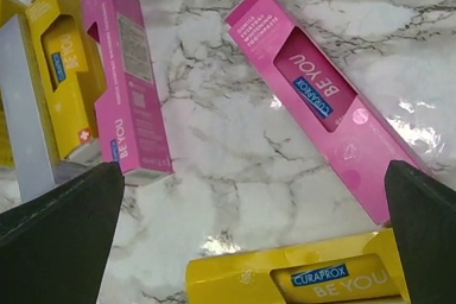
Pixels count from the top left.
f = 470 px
(1) With respect to the image's vertical axis, is the yellow carton located at x=355, y=268 displaced down or up from the pink carton located at x=353, y=137?
Solution: down
(2) Relative to the yellow carton located at x=355, y=268, is the gripper positioned on the left or the right in this image?
Solution: left
(3) Moving right, would the gripper be retreating from the pink carton located at x=353, y=137? Return a boolean.
Solution: false
